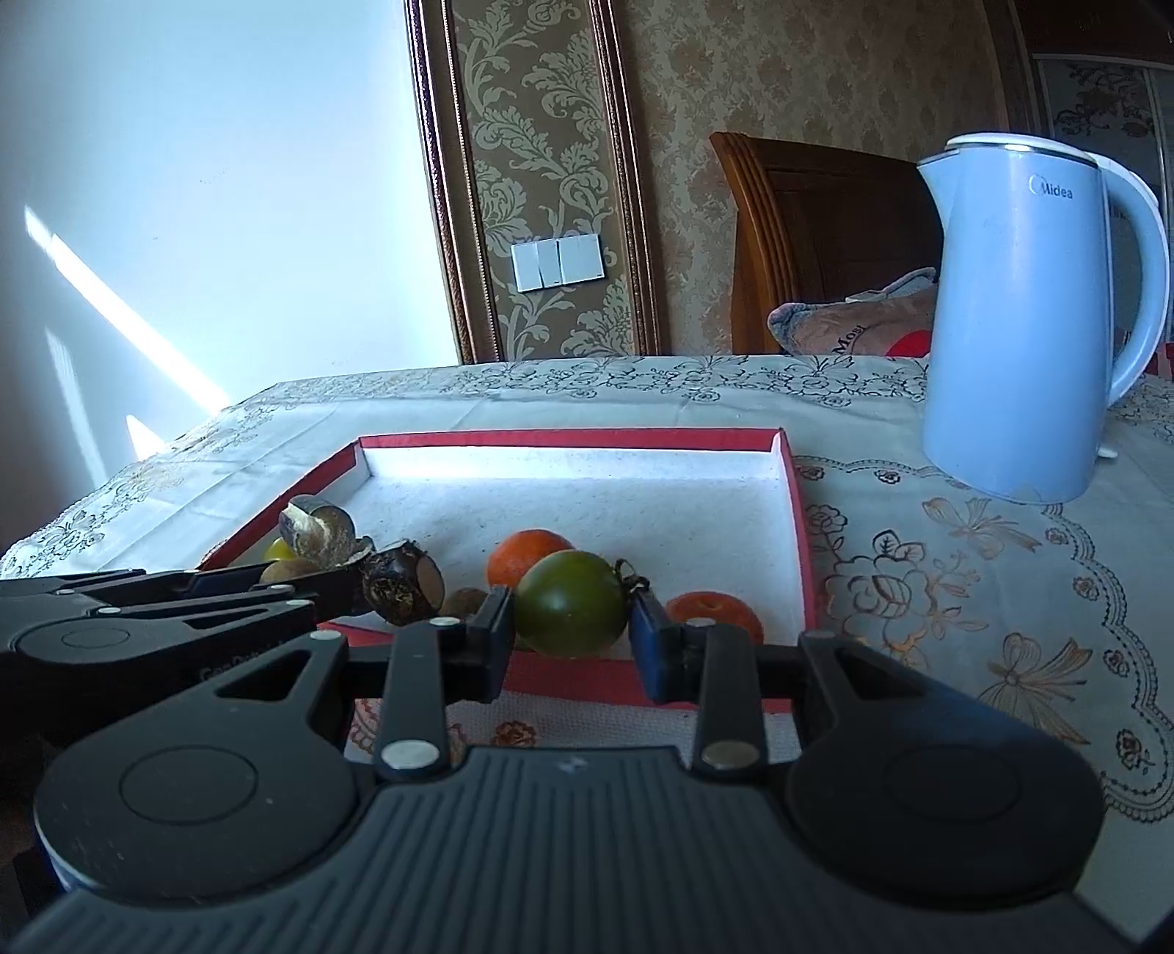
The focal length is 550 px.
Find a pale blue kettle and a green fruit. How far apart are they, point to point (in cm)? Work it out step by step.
Pale blue kettle: at (1025, 376), depth: about 24.6 cm
Green fruit: at (569, 604), depth: about 13.1 cm
Offset in the image plane: about 29.4 cm
Depth offset = 24.6 - 13.1 = 11.5 cm
Distance = sqrt(offset in the image plane^2 + depth offset^2) = sqrt(29.4^2 + 11.5^2) = 31.6 cm
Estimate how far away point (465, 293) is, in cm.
92.7
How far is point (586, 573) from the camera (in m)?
0.136
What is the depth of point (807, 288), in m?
1.115
